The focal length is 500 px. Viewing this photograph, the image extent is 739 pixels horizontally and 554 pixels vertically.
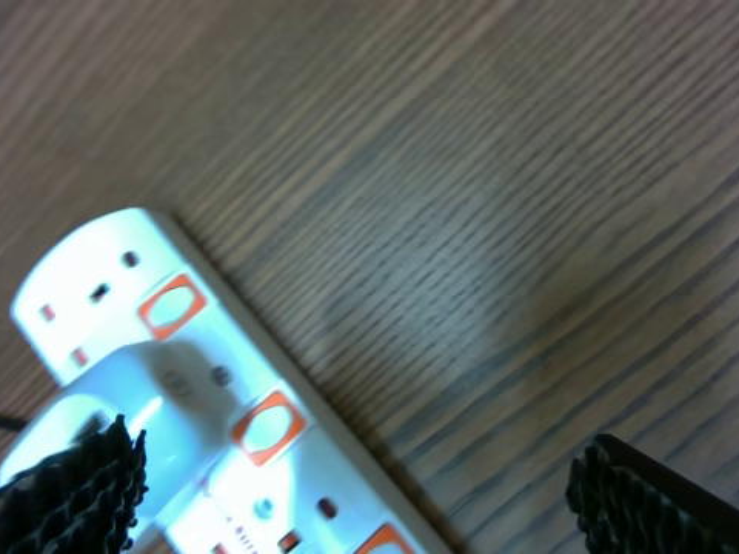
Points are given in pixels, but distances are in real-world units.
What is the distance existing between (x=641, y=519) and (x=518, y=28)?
16.1cm

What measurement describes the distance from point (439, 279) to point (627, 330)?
6.4 cm

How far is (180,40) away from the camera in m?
0.211

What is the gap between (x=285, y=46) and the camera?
0.199m

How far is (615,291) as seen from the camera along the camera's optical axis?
0.165 m

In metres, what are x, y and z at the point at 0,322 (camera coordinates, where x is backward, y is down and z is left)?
(-0.226, 0.021, 0.168)

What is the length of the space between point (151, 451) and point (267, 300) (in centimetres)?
7.3

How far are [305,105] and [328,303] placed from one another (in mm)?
78

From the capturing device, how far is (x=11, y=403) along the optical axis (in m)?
0.222

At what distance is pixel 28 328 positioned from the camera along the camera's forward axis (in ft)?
0.625

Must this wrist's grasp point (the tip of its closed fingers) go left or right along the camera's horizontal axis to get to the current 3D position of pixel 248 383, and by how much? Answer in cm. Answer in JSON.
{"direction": "left", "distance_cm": 4.1}

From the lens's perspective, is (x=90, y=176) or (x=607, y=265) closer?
(x=607, y=265)

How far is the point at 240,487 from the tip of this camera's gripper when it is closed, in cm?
8.8

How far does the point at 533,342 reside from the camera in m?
0.170

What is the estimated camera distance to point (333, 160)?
191 mm

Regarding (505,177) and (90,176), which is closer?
(505,177)

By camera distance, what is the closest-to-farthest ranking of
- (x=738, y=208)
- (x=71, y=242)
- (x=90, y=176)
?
(x=738, y=208), (x=71, y=242), (x=90, y=176)

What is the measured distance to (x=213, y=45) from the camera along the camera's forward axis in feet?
0.679

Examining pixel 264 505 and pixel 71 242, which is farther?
pixel 71 242

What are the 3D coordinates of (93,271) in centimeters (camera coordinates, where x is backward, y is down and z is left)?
(-18.3, -0.2, 10.2)

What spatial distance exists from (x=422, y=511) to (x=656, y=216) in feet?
0.420

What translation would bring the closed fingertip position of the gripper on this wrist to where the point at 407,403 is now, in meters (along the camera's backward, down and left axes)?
(-0.084, 0.011, -0.013)

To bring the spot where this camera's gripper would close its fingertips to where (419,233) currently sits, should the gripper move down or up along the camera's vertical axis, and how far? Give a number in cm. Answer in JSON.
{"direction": "up", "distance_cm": 5.0}

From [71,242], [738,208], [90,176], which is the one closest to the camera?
[738,208]

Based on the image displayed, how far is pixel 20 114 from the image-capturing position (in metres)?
0.230

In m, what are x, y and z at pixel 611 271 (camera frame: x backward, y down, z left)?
(-0.165, -0.002, -0.081)

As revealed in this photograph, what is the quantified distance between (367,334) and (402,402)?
27 mm
